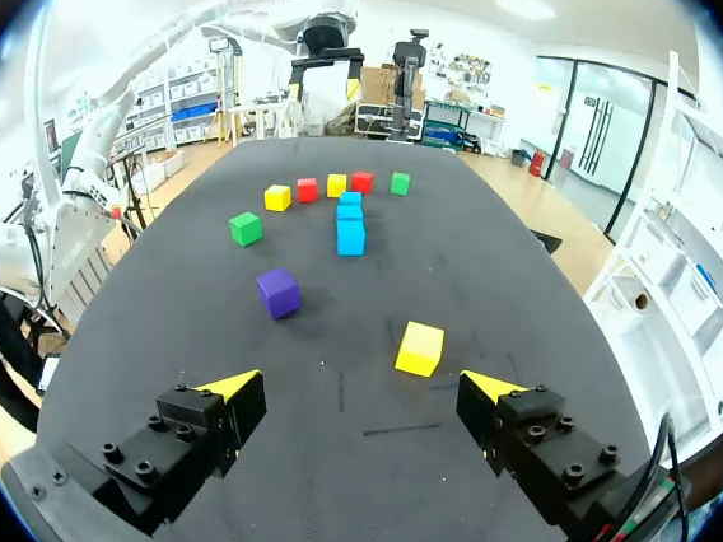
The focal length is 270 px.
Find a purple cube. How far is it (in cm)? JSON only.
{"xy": [279, 290], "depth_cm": 22.3}
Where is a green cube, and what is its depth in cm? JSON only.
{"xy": [245, 227], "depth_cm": 29.7}
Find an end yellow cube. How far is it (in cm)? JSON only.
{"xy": [335, 185], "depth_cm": 41.8}
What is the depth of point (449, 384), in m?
0.205
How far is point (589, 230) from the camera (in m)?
2.386
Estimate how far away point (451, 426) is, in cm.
17.7
